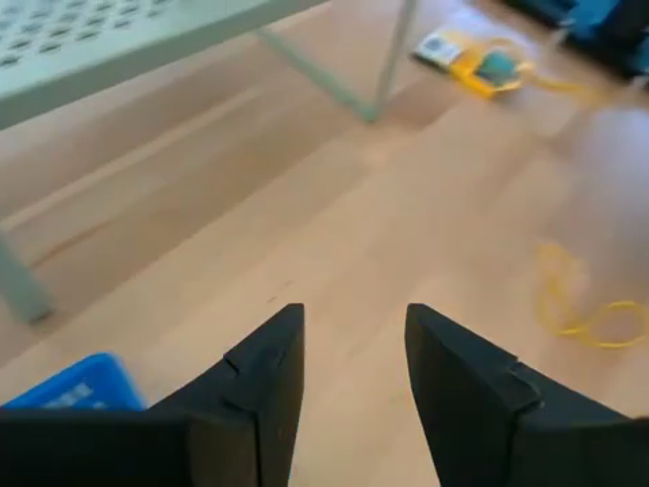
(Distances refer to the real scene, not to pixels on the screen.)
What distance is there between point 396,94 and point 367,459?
13.19 inches

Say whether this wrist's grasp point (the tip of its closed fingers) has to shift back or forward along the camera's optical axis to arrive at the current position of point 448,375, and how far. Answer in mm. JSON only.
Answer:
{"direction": "back", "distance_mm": 30}

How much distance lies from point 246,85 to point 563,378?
353 mm

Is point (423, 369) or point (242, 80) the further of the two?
point (242, 80)

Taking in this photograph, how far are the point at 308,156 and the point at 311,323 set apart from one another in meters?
0.152

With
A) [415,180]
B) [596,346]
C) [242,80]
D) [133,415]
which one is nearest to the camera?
[133,415]

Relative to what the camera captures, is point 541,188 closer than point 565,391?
No

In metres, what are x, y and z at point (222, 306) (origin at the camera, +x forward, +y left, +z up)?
(0.287, 0.068, -0.041)

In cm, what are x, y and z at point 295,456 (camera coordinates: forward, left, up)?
(24.6, 1.7, -12.1)

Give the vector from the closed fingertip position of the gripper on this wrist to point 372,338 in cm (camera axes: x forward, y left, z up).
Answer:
(18.4, -2.5, -4.4)

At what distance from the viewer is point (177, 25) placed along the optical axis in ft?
0.628

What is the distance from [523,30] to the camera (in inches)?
21.60

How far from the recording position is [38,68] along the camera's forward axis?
162 millimetres

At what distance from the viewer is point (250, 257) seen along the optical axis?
1.017 ft

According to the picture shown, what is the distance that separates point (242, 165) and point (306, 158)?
0.054 m

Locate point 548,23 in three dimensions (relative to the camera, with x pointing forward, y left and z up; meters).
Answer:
(0.553, -0.280, 0.275)

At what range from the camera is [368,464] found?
0.823 ft

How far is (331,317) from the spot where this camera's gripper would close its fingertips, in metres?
0.190

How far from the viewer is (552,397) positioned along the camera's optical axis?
63 mm

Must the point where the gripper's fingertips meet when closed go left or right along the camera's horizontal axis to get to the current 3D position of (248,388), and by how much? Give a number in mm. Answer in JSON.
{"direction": "left", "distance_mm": 18}

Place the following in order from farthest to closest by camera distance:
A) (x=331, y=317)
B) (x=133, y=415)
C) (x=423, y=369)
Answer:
1. (x=331, y=317)
2. (x=423, y=369)
3. (x=133, y=415)

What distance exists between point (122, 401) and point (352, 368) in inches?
5.34

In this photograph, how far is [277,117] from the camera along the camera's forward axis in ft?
1.287

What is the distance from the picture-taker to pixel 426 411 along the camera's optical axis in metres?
0.090

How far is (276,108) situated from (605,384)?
337 mm

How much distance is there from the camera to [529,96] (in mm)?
474
